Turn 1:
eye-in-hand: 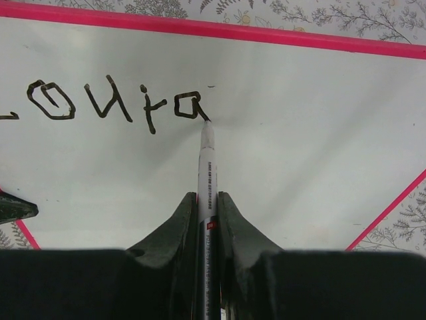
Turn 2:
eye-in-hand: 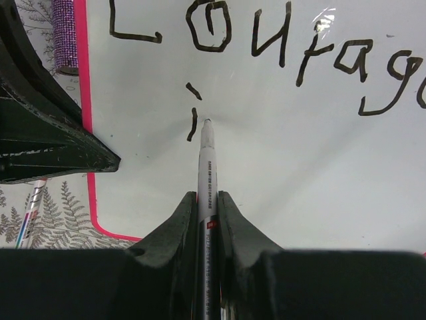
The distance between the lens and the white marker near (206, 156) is 0.160 metres.
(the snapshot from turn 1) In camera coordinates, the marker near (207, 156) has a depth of 0.141 metres.
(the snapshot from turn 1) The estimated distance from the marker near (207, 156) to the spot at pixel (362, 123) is 0.115 metres.
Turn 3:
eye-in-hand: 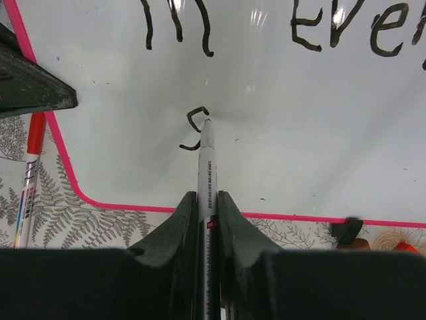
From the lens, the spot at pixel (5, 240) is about 0.276 metres away.
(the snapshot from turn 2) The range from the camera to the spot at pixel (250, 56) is 0.162 metres.
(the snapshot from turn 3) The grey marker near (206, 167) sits 0.155 metres from the camera.
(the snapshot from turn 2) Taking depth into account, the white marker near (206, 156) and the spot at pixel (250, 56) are 0.062 metres apart.
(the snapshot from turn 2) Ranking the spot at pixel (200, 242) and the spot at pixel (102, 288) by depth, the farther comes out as the spot at pixel (200, 242).
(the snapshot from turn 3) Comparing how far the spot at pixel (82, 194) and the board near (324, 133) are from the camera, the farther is the spot at pixel (82, 194).
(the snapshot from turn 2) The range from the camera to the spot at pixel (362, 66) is 0.165 metres.
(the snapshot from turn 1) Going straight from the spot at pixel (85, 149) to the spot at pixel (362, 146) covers 0.195 metres.
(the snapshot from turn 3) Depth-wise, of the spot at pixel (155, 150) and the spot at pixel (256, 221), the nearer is the spot at pixel (155, 150).
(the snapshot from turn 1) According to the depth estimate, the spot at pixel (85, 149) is 0.197 metres from the camera.
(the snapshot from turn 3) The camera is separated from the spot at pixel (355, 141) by 0.209 metres.
